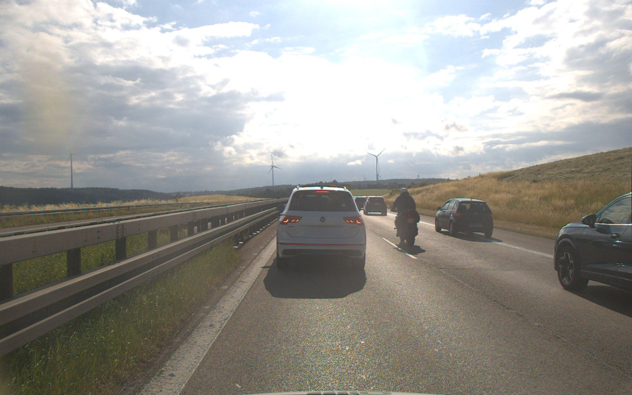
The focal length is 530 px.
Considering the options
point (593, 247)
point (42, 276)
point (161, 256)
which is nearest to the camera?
point (42, 276)

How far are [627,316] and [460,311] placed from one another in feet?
7.11

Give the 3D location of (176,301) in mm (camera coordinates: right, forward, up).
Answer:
(-1841, 6758, -1297)

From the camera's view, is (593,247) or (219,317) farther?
(593,247)

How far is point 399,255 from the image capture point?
13611 millimetres

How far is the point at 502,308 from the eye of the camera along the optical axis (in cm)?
727

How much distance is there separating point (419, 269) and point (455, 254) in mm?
3351

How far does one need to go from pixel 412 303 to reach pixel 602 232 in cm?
313

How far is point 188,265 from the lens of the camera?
343 inches

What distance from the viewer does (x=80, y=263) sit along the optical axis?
5.56 m

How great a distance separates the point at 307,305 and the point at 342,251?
2757 mm

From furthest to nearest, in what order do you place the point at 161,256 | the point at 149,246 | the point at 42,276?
1. the point at 149,246
2. the point at 161,256
3. the point at 42,276

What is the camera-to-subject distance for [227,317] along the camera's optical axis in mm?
6651

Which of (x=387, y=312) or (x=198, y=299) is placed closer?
(x=387, y=312)

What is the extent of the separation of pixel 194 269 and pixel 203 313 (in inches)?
61.6

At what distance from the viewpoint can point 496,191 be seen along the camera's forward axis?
2445 inches

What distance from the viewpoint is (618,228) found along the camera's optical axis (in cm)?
772

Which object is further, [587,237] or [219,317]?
[587,237]

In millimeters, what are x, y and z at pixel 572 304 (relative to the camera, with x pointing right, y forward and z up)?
(3613, 7651, -1510)

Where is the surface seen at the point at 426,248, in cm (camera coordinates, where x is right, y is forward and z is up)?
(305, 1533, -149)

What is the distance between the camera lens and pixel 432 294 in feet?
26.8

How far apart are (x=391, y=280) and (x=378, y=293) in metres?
1.20

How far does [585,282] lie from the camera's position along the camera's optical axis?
27.8ft
